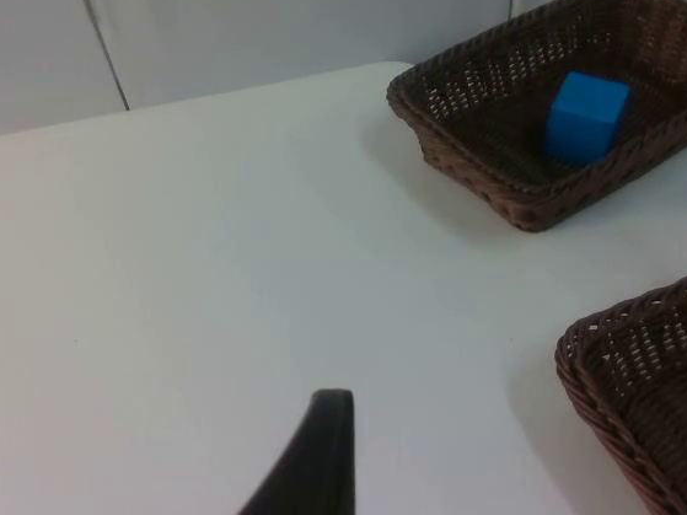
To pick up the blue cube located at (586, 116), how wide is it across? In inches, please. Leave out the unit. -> 2.0
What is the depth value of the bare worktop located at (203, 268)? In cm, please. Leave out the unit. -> 59.9
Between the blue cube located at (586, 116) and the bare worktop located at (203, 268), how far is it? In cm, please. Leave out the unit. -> 32.2
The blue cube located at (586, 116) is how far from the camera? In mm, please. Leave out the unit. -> 584
